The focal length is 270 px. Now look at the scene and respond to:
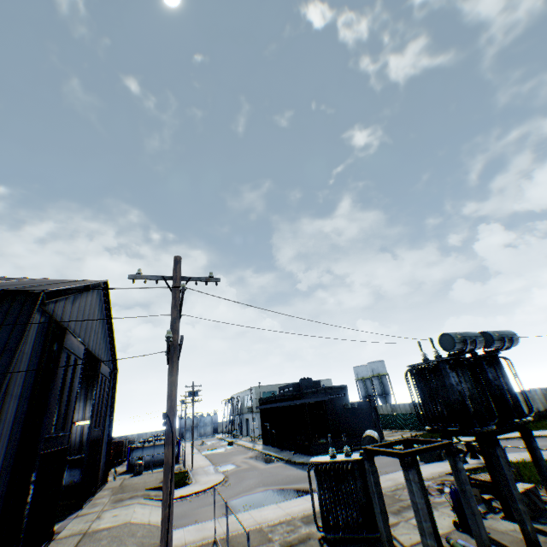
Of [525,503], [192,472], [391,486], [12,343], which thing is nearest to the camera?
[12,343]

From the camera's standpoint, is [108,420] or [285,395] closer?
[108,420]

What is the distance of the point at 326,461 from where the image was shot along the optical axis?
13.1m

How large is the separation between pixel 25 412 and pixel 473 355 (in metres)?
20.8

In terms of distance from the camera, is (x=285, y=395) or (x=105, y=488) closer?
(x=105, y=488)

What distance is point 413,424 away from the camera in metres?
40.1

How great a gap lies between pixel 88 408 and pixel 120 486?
8820 millimetres

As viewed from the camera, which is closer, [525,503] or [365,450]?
[365,450]

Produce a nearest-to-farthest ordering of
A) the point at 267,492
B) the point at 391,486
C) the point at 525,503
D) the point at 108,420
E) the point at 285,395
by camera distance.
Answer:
1. the point at 525,503
2. the point at 391,486
3. the point at 267,492
4. the point at 108,420
5. the point at 285,395

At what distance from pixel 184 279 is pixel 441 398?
1215 centimetres

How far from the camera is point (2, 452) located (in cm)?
1041

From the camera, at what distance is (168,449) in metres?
5.53

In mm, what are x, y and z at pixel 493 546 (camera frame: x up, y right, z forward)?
(-10086, 8129, 10102)

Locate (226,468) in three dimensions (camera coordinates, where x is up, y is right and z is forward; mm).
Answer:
(-22538, -5474, 31562)

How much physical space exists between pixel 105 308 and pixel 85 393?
1198 centimetres

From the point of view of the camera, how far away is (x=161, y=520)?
5.07 meters

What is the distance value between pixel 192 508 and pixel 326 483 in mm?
12663

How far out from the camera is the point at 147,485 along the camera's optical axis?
24719mm

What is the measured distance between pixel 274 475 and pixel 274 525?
1251cm

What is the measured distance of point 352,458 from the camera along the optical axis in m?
12.8

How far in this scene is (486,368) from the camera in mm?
12672

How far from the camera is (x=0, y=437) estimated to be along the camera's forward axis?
1026 cm

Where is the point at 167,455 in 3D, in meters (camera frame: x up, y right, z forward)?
(-3.65, -2.14, 5.49)
